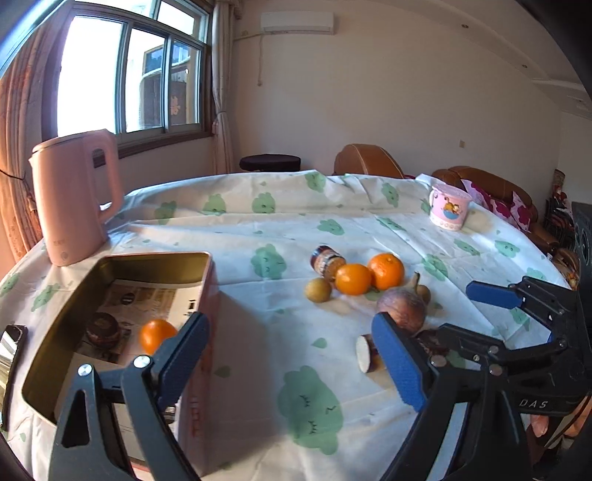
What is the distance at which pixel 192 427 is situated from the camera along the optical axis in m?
0.09

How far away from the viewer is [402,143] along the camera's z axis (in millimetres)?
2140

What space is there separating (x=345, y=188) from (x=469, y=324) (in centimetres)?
34.9

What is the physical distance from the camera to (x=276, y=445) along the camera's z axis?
10.6 cm

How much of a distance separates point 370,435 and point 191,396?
12.0cm

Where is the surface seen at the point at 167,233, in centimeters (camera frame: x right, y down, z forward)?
(-20.0, -3.2, 33.1)

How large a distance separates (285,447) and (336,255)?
195 millimetres

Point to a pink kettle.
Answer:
(74, 196)

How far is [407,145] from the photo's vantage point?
2.14 metres

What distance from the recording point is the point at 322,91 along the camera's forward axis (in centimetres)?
197.3

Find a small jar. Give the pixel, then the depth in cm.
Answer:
(328, 261), 24.4 cm

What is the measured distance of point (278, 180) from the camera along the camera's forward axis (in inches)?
17.30

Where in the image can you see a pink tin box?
(207,292)

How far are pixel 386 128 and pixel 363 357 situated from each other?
264.1 centimetres

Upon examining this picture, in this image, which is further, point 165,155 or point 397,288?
point 165,155

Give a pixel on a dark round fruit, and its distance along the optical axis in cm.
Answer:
(104,329), 14.3 cm

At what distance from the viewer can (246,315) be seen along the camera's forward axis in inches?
8.24

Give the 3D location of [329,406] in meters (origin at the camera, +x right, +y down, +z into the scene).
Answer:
(0.028, 0.108, 0.133)

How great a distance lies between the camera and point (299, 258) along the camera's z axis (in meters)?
0.29

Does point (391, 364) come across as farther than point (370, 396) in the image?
No

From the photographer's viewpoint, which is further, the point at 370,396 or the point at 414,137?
the point at 414,137
